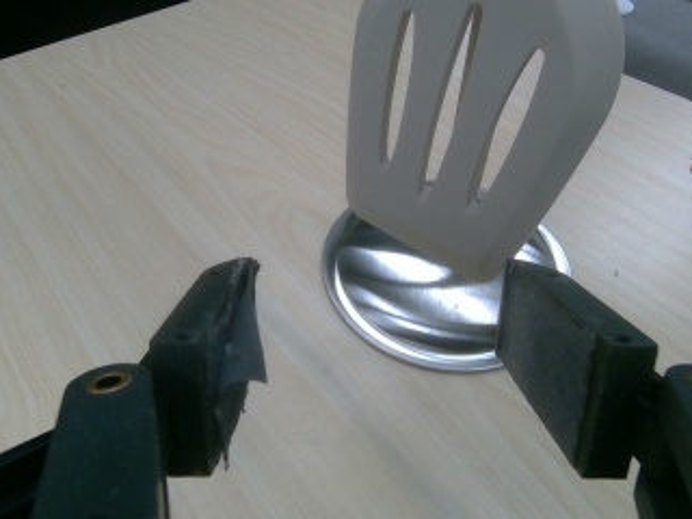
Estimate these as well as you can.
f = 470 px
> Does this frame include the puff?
No
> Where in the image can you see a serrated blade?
No serrated blade in this image
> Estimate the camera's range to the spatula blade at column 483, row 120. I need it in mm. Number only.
131
